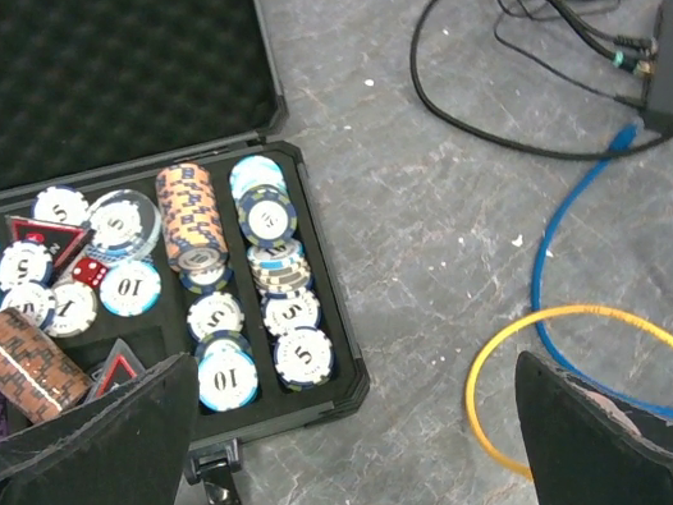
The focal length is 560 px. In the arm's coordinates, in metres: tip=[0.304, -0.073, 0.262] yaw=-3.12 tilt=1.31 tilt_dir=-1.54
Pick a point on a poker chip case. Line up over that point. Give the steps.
Poker chip case: pixel (41, 88)
Where the gripper would land: (368, 472)
Error right in the picture ~ -0.231 m
Error up in the picture ~ 0.255 m
Picture right, in the arm's axes = (cos(yaw), sin(yaw)) = (cos(-3.12), sin(-3.12)) = (-1.000, -0.022)
Picture up, in the arm's axes = (-sin(yaw), cos(yaw)) = (0.022, -1.000)
Move = error right * picture right + error up * picture up = -0.231 * (-1.000, -0.022) + 0.255 * (0.022, -1.000) = (0.237, -0.250) m
New position = tip + move = (0.304, -0.073) + (0.237, -0.250) = (0.541, -0.323) m
Distance to move = sqrt(0.237**2 + (-0.250)**2) = 0.344 m
Lined up to begin with (within 0.02 m)? 0.344 >= 0.02, so no
